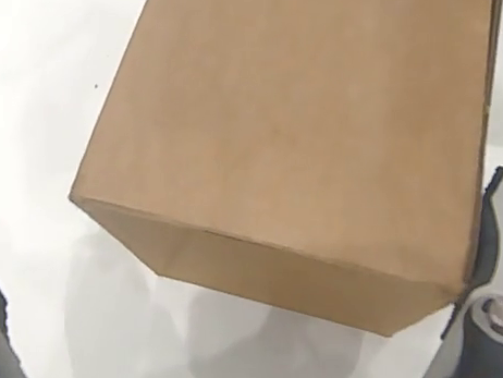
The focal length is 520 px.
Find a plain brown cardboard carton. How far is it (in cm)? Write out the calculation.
Position in the image: (286, 144)
Endpoints: (114, 80), (485, 122)
Size in the image = √((485 − 114)² + (122 − 80)²) = 373 px
Actual size ≈ 7.8 cm
Distance from the camera = focal length × actual size ÷ size in the image = 520 × 7.8 ÷ 373 = 10.9 cm
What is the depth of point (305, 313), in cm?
16.5
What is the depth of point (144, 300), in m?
0.18
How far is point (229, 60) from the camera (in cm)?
11.1
